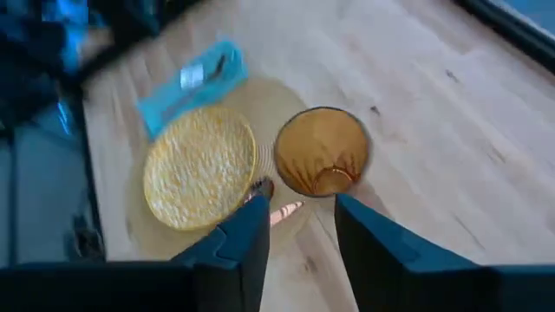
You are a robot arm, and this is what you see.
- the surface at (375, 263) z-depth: 0.070 metres.
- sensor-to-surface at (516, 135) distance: 0.353 metres.
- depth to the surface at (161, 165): 0.518 metres.
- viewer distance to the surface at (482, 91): 0.387 metres.
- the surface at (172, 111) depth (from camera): 0.573 metres.
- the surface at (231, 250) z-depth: 0.062 metres.
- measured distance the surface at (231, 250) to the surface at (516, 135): 0.431 metres.
